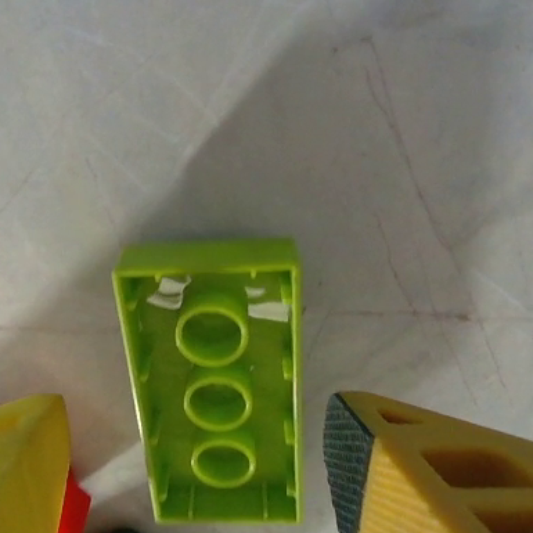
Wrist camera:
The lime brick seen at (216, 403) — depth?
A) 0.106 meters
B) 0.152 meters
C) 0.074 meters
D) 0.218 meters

A)

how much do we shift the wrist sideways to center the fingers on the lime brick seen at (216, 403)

Right by 0.004 meters

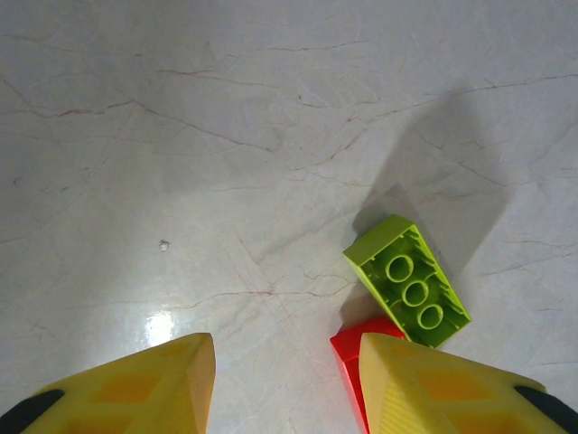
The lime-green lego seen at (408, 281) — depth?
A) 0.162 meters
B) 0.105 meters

A)

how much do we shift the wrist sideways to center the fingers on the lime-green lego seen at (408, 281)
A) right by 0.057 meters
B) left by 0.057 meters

A)

